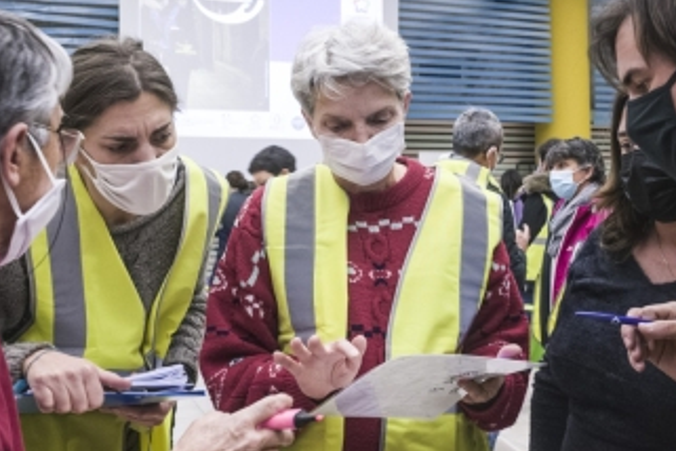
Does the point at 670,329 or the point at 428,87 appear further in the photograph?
the point at 428,87

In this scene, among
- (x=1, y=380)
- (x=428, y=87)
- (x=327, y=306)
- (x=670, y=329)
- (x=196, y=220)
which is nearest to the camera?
(x=1, y=380)

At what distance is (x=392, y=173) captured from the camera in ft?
5.31

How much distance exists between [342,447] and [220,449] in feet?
1.42

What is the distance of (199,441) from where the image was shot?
1.07 metres

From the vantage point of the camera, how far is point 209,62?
7.51 meters

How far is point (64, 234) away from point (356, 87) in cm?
64

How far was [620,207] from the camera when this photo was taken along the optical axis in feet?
5.38

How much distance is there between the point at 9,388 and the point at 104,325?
592 millimetres

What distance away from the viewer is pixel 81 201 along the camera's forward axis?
64.9 inches

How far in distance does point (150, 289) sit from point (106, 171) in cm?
27

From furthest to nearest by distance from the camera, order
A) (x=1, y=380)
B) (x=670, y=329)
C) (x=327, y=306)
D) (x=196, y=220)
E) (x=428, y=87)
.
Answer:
(x=428, y=87) > (x=196, y=220) > (x=327, y=306) > (x=670, y=329) > (x=1, y=380)

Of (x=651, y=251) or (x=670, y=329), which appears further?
(x=651, y=251)

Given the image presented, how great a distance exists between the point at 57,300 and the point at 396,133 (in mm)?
727

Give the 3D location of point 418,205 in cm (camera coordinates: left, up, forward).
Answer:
(-16, 4, 159)

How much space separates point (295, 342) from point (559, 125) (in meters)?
8.52

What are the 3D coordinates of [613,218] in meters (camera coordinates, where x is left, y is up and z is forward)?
(-0.56, 0.02, 1.64)

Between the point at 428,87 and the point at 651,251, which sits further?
the point at 428,87

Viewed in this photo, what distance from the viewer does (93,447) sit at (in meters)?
1.64

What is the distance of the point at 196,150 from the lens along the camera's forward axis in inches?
295

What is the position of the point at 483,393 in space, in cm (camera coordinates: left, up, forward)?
(-26, -29, 143)

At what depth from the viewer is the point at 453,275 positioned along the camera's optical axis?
59.6 inches

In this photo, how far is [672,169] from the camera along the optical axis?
4.03 ft
